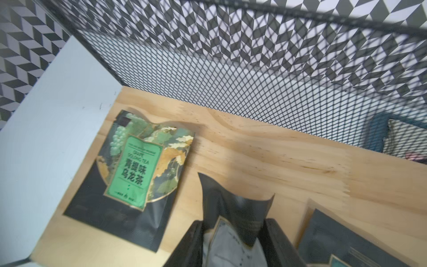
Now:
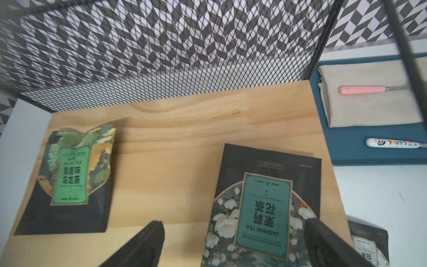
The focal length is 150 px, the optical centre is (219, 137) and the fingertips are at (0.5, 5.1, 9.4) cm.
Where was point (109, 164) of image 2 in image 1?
[178, 177]
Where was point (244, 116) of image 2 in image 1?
[339, 180]
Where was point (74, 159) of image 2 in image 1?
[141, 156]
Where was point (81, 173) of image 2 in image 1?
[145, 175]
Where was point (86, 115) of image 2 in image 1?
[158, 102]
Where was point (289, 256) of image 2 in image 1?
out of view
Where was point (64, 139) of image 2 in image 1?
[133, 125]
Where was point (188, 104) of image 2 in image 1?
[274, 137]
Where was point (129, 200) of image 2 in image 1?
[186, 224]
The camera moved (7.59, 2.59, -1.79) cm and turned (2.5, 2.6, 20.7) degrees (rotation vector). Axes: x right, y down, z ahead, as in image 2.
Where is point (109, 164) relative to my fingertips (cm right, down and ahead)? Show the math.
Same point in image 1: (178, 177)
Lens distortion: small
Corrected for the turn = (178, 177) rotated by (-2.5, -2.6, -20.7) degrees = (189, 198)
Shift in x = 189 - 109 = 80 px
Pixels from centre = 189 - 219 = -30 px
Depth = (focal length * move right - pixels from centre * move ahead) / shift = (150 * 7.59 - (-30) * (-1.79)) / 80 = (1138.5 - 53.7) / 80 = 1084.8 / 80 = 13.6 cm
Right of the camera: about -10.1 cm
Down from the camera: about 2.3 cm
From the fingertips = (right, down, depth) - fingertips = (-10.1, 2.3, 13.6) - (0.5, 5.1, 9.4) = (-10.6, -2.8, 4.2) cm
If I closed now, would that point be between the fingertips? no
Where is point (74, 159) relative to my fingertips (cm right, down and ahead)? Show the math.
Same point in image 1: (141, 156)
Lens distortion: small
Corrected for the turn = (141, 156) rotated by (-2.5, -2.6, -20.7) degrees = (145, 192)
Shift in x = 145 - 74 = 71 px
Pixels from centre = 145 - 219 = -74 px
Depth = (focal length * move right - pixels from centre * move ahead) / shift = (150 * 7.59 - (-74) * (-1.79)) / 71 = (1138.5 - 132.46) / 71 = 1006.04 / 71 = 14.2 cm
Right of the camera: about -13.9 cm
Down from the camera: about 1.9 cm
From the fingertips = (right, down, depth) - fingertips = (-13.9, 1.9, 14.2) - (0.5, 5.1, 9.4) = (-14.4, -3.2, 4.8) cm
If I closed now, would that point be between the fingertips? no
